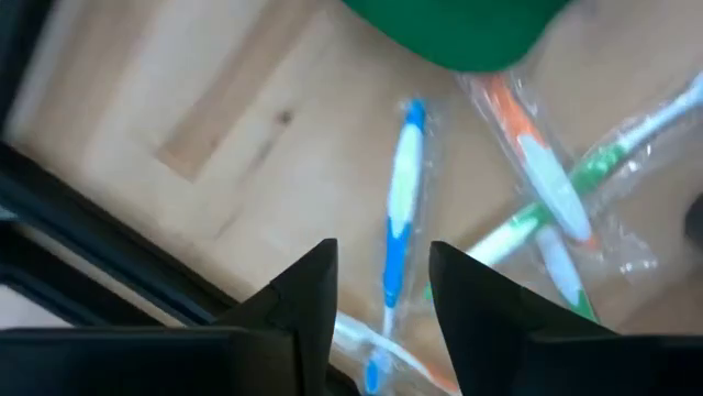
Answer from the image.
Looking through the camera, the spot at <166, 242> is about 22 centimetres away.
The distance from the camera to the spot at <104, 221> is 21 centimetres.
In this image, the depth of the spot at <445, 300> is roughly 9 centimetres.
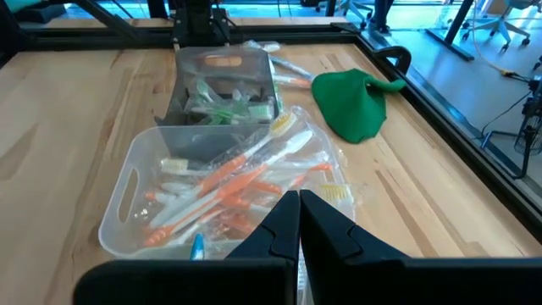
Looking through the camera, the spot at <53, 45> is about 55 centimetres away.
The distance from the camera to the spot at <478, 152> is 38 centimetres.
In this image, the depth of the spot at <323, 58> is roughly 60 centimetres.
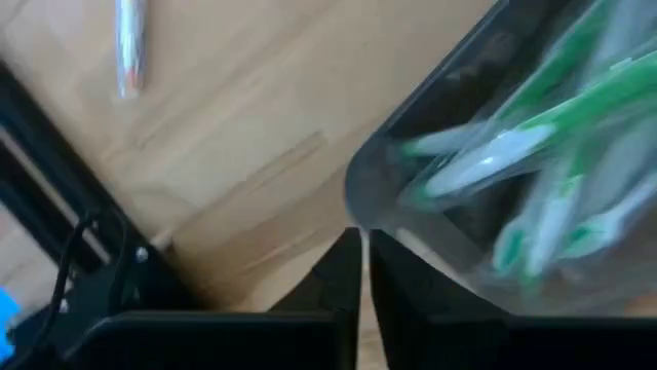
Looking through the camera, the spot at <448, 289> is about 7 centimetres away.
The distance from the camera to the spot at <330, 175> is 22 centimetres.
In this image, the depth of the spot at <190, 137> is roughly 23 centimetres.
